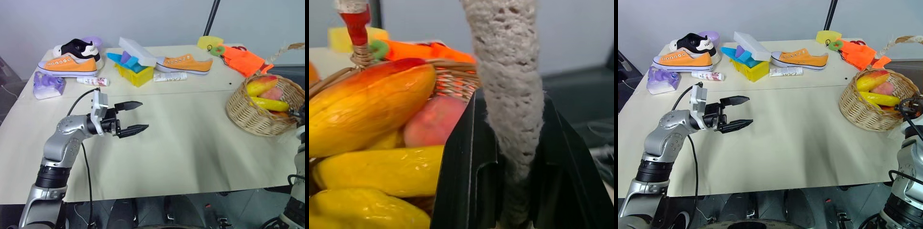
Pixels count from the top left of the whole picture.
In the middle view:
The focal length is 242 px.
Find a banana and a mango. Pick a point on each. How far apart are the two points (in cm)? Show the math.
Banana: at (379, 171), depth ≈ 16.8 cm
Mango: at (361, 107), depth ≈ 17.7 cm
Gap across the image ≈ 4.7 cm
Depth gap = 17.7 - 16.8 = 0.9 cm
Straight-line distance = sqrt(gap across the image^2 + depth gap^2) = sqrt(4.7^2 + 0.9^2) = 4.8 cm
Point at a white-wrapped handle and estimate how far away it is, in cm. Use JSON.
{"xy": [501, 57], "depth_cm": 5.5}
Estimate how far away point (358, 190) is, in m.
0.15
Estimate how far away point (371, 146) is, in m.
0.19
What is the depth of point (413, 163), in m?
0.17
